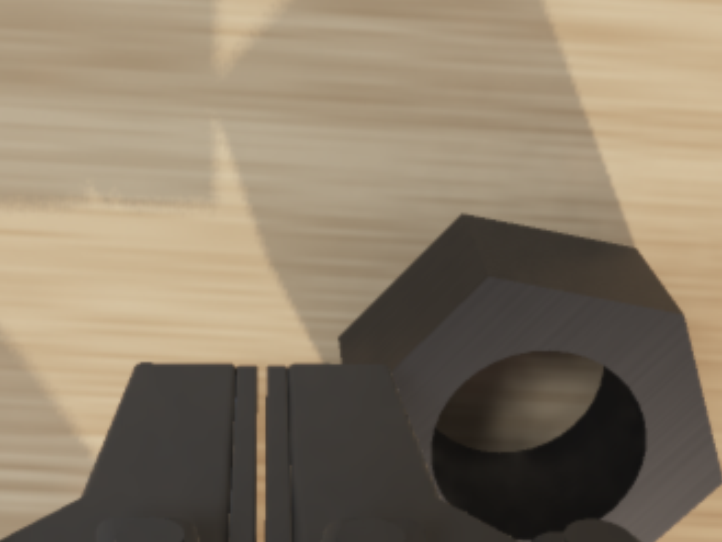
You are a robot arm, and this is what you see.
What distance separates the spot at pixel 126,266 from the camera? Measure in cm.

13.9 cm

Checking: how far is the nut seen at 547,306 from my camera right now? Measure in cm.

12.5 cm

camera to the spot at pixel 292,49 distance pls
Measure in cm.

13.2 cm

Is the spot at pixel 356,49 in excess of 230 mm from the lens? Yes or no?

No

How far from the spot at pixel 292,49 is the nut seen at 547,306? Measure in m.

0.035 m

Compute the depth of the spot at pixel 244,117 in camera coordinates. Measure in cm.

13.4 cm

